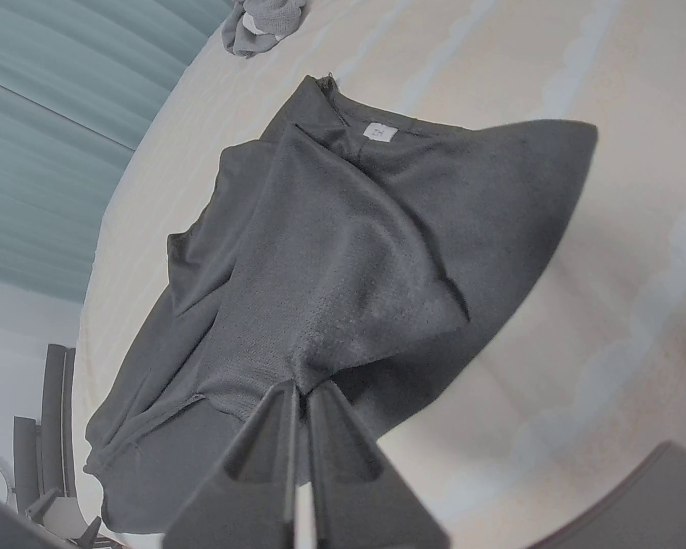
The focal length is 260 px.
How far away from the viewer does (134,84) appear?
0.88 m

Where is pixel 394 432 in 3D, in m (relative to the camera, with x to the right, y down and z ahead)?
(0.021, 0.060, 0.095)

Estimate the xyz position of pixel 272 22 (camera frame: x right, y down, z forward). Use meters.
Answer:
(-0.076, -0.315, 0.234)

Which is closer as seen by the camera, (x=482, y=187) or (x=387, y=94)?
(x=482, y=187)

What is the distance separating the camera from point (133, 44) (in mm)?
733

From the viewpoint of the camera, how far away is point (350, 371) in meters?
0.10

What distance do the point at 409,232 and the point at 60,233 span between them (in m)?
2.25

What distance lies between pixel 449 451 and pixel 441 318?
0.05 metres

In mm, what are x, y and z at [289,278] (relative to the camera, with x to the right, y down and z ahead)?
(-25, 2, 124)

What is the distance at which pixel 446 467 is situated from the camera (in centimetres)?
8.3

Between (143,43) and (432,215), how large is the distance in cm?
162.2

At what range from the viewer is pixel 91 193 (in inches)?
44.95

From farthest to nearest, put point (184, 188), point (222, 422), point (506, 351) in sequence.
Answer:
point (184, 188), point (222, 422), point (506, 351)

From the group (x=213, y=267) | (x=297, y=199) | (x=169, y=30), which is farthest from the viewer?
(x=169, y=30)

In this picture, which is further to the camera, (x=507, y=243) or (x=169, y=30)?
(x=169, y=30)

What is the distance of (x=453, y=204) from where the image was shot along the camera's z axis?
102 millimetres

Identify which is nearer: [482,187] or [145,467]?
[482,187]

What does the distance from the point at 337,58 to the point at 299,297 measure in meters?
0.20

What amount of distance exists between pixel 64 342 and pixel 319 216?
2.65 m

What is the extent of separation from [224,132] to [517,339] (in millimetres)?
337

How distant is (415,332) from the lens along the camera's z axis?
0.315 ft

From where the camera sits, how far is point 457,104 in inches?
4.59

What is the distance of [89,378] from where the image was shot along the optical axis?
0.42 metres
